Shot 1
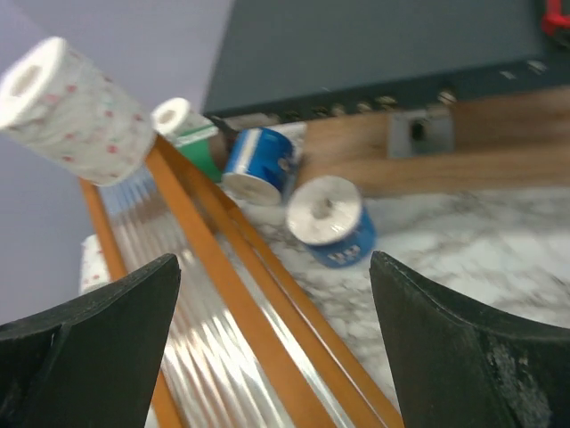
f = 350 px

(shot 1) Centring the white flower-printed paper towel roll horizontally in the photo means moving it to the right.
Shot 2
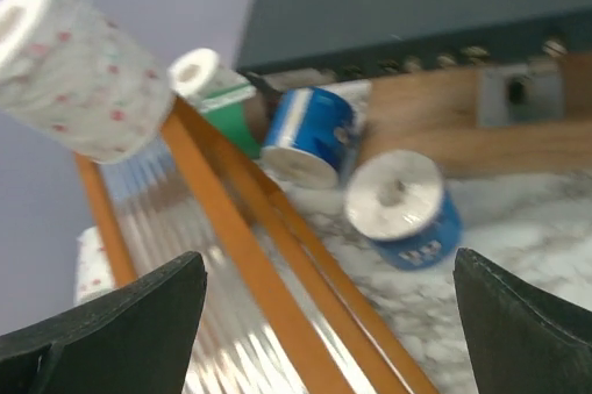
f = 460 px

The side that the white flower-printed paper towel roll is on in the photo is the left.
